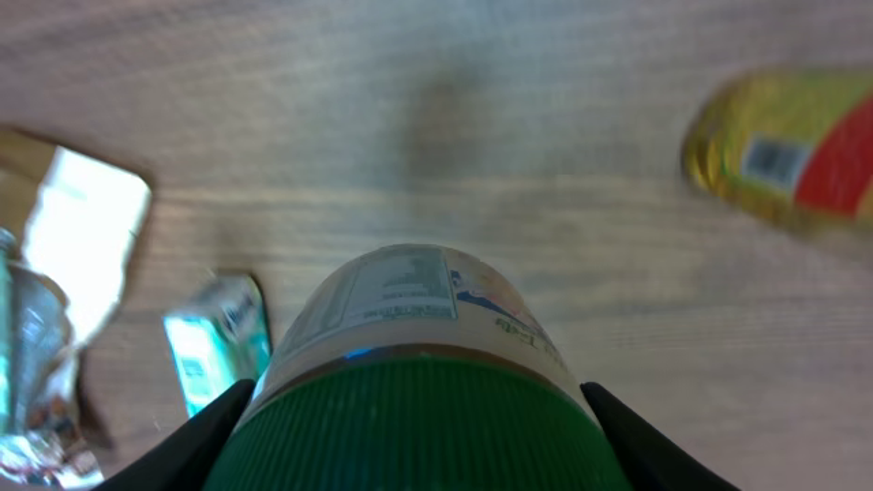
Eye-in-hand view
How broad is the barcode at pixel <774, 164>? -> About 0.6 in.
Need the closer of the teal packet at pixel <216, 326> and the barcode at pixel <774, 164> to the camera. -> The barcode.
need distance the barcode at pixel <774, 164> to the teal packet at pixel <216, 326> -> About 9.8 in.
